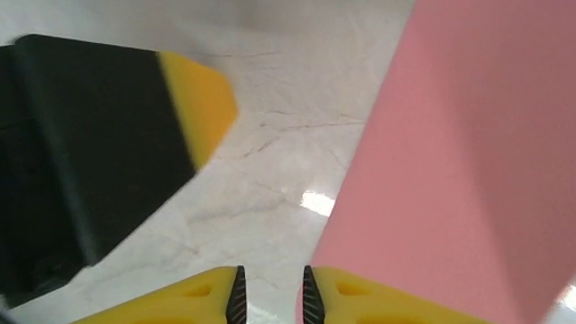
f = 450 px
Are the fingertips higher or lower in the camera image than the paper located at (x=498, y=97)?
Lower.
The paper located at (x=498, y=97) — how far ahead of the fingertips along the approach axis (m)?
0.073 metres.
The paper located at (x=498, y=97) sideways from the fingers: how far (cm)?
7.8 centimetres right.
